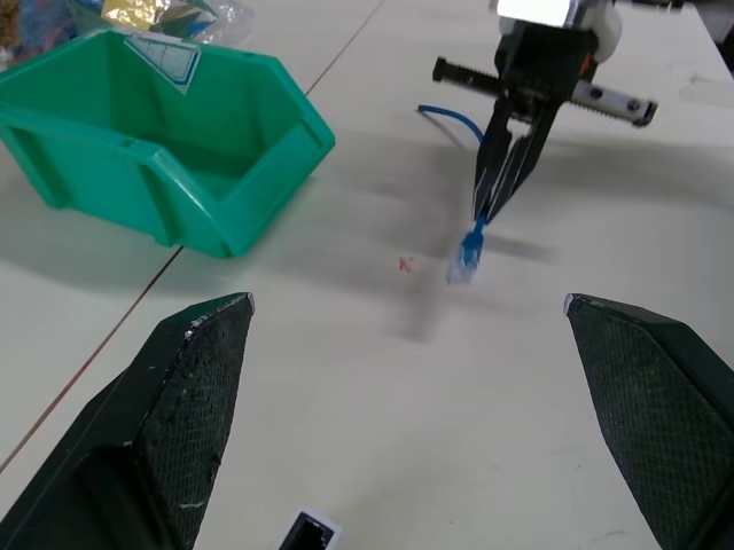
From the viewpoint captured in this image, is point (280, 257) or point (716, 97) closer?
point (280, 257)

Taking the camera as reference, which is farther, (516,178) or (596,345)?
(516,178)

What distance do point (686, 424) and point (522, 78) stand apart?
0.21 meters

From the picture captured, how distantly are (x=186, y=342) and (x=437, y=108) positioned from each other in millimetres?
346

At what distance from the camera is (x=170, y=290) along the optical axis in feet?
0.79

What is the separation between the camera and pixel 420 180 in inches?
12.20

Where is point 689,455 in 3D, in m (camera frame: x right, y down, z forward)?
(0.046, 0.026, 0.064)

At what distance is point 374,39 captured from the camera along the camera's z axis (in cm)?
46.1

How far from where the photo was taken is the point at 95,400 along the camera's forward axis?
0.06 m

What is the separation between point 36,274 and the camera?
0.25m

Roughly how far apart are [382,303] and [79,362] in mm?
149

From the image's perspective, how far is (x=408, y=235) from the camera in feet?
0.90

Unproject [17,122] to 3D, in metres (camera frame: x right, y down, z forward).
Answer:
(-0.180, -0.080, 0.231)

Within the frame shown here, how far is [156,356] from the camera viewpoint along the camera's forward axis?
0.07m

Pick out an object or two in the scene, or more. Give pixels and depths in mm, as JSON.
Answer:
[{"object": "white coupler", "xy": [311, 533], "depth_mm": 147}]

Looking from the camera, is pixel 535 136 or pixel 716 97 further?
pixel 716 97

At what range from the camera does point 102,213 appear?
0.27 meters
